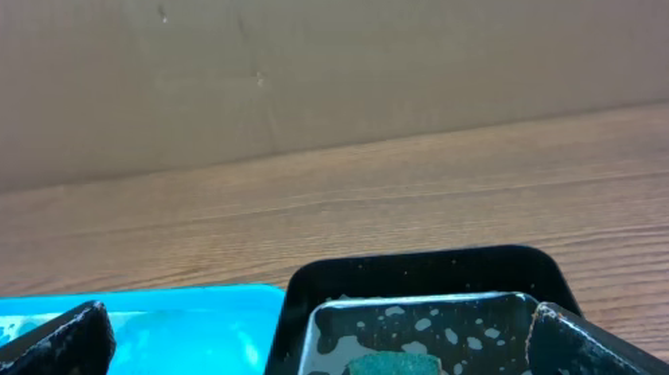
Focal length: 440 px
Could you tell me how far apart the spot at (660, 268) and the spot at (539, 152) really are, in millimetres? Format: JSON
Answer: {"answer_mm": 209}
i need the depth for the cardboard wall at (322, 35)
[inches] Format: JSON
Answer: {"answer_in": 22.0}
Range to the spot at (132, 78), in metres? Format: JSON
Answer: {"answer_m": 0.610}
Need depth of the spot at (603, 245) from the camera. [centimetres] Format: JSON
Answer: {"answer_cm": 36.3}
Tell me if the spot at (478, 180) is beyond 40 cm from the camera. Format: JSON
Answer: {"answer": true}
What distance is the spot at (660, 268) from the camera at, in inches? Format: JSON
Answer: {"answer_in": 13.1}
